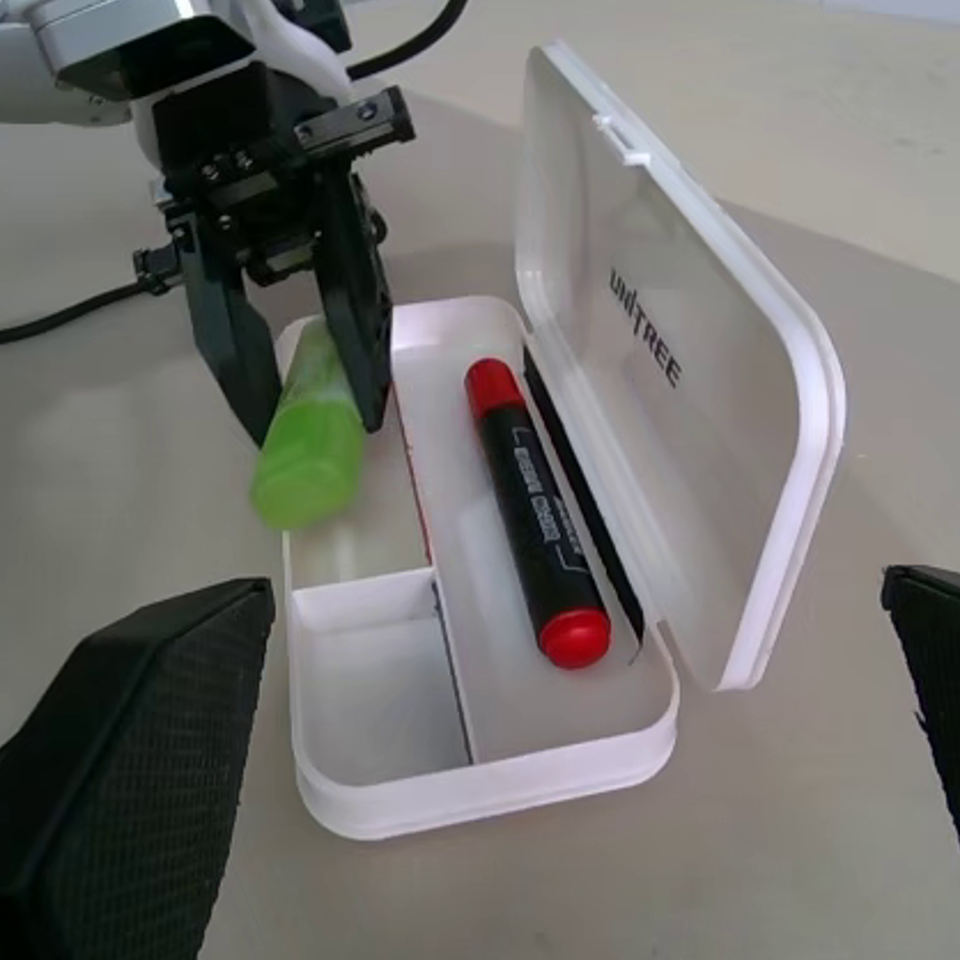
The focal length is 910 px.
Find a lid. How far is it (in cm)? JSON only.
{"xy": [690, 368], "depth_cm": 19.5}
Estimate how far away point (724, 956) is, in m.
0.174
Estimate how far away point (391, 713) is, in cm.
21.9
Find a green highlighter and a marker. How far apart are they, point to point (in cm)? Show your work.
Green highlighter: at (306, 481), depth ≈ 23.4 cm
Marker: at (566, 609), depth ≈ 21.5 cm
Offset across the image ≈ 7.3 cm
Depth offset = 23.4 - 21.5 = 1.9 cm
Straight-line distance = sqrt(offset across the image^2 + depth offset^2) = sqrt(7.3^2 + 1.9^2) = 7.5 cm
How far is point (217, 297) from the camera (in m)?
0.258
